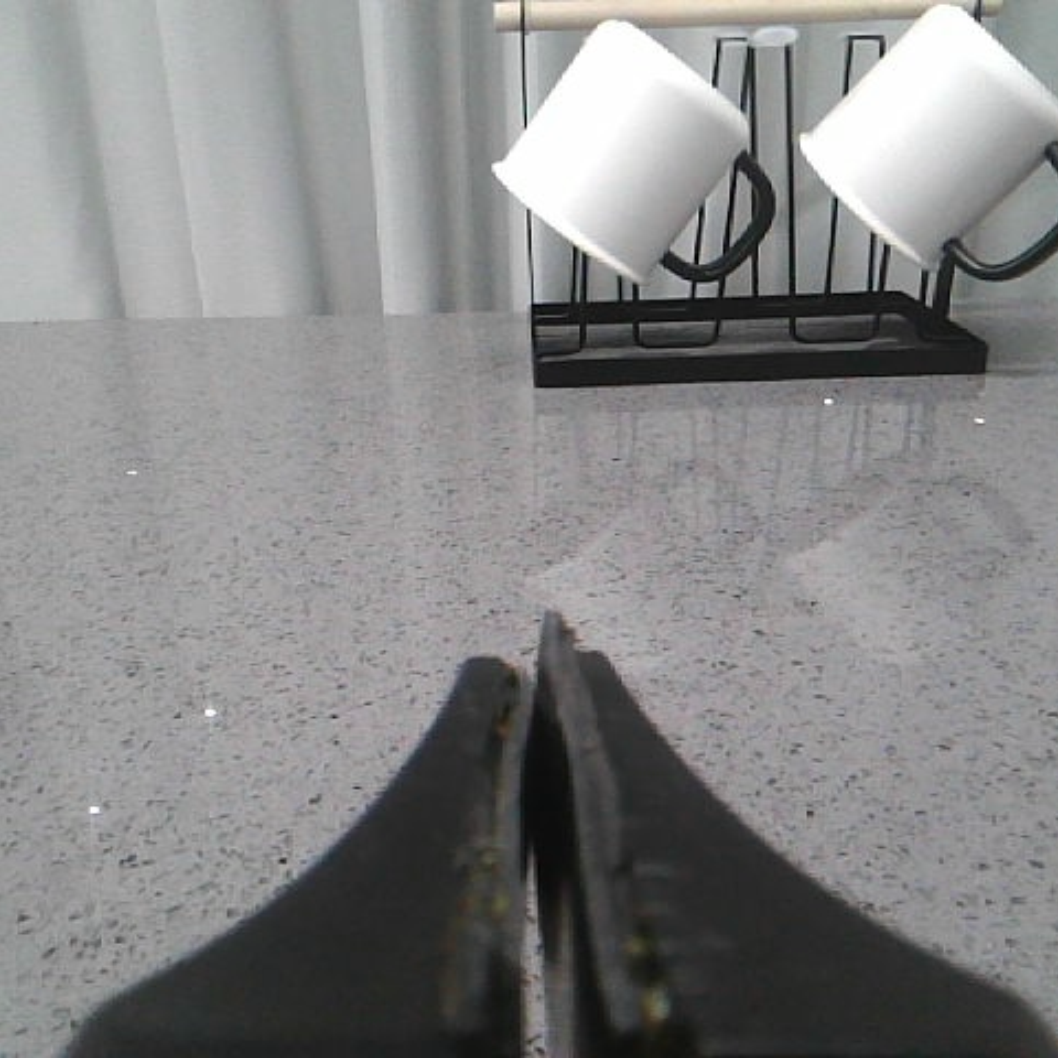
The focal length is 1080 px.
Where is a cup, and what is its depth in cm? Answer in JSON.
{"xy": [631, 137], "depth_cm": 47.6}
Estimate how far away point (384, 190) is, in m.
0.677
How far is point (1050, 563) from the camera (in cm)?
35.7
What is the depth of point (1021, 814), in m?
0.245
